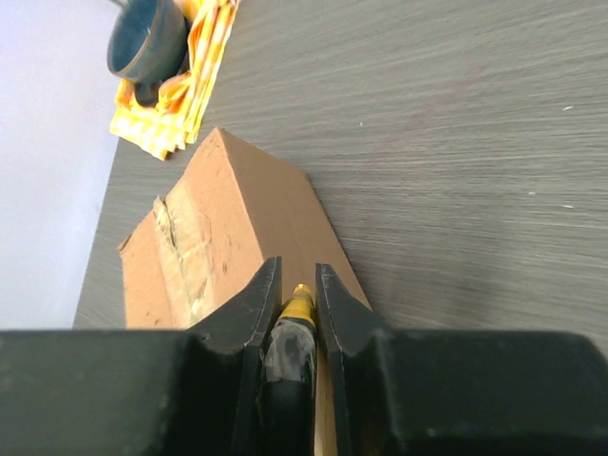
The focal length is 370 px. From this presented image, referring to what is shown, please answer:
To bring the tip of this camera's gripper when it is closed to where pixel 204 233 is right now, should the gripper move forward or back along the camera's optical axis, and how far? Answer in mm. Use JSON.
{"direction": "forward", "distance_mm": 101}

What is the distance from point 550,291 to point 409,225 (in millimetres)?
101

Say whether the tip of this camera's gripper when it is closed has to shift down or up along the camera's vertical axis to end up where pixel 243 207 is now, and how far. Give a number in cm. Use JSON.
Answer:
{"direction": "up", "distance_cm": 3.0}

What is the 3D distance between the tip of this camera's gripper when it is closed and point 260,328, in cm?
6.9

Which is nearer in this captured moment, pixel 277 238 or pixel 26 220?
pixel 277 238

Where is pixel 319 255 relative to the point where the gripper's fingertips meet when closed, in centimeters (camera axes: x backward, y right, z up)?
(-11.9, 1.3, -0.2)

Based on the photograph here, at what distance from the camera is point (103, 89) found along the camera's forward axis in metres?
0.696

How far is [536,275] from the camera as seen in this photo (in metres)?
0.227

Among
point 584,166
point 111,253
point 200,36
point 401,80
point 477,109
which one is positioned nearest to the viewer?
point 584,166

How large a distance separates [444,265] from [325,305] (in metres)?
0.191

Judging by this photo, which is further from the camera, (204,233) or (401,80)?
(401,80)

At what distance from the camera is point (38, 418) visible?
0.097 feet

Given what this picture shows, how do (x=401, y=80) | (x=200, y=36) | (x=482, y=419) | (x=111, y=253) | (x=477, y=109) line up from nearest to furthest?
1. (x=482, y=419)
2. (x=477, y=109)
3. (x=401, y=80)
4. (x=200, y=36)
5. (x=111, y=253)

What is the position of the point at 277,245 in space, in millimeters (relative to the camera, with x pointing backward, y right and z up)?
(-225, -17, -11)

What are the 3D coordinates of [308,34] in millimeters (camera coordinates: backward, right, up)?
(-403, 3, 210)

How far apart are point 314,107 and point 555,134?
8.42 inches

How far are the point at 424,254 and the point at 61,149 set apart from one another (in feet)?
2.188

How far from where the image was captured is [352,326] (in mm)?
83

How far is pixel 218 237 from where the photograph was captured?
23.8 cm

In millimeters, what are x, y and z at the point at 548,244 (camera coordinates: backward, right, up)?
(-226, 149, -10)

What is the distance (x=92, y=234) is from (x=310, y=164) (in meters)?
0.539

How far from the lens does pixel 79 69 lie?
2.181 ft

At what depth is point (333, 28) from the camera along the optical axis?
0.379 metres

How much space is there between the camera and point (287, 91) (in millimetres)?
406

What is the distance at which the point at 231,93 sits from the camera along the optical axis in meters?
0.472

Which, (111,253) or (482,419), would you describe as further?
(111,253)
